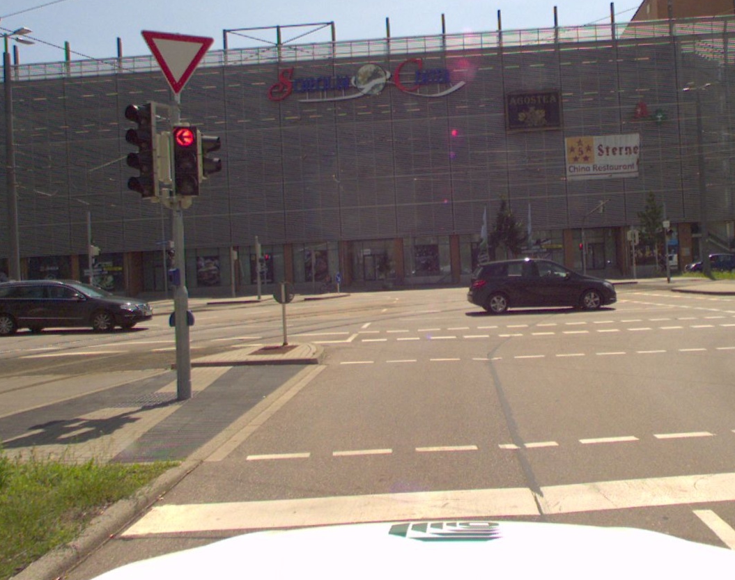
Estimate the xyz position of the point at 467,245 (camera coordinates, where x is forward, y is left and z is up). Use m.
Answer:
(63.49, -9.82, 4.24)

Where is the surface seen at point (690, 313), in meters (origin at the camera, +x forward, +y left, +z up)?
(16.58, -8.32, -0.60)

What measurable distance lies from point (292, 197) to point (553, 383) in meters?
58.6

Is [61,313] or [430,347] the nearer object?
[430,347]

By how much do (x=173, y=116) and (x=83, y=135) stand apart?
66.1 m

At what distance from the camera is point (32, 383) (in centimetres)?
1039

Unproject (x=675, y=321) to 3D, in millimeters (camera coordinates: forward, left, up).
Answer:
(14954, -7135, -715)

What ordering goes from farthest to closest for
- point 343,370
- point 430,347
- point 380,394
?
point 430,347 → point 343,370 → point 380,394

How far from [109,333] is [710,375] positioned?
16175 millimetres

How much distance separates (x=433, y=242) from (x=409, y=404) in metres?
57.0

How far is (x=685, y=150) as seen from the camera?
5972 cm

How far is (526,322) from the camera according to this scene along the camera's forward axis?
16.3m

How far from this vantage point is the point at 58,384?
9988 millimetres

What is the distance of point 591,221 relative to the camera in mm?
60980

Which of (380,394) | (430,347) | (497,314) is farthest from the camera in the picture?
(497,314)

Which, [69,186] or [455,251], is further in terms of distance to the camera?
[69,186]

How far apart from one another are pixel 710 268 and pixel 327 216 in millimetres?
34836

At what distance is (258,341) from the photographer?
15.1 m

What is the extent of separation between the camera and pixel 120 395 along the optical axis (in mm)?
8807

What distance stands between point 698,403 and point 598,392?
1143mm

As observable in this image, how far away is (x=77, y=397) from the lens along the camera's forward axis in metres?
8.83

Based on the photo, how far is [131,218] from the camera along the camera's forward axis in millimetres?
68058
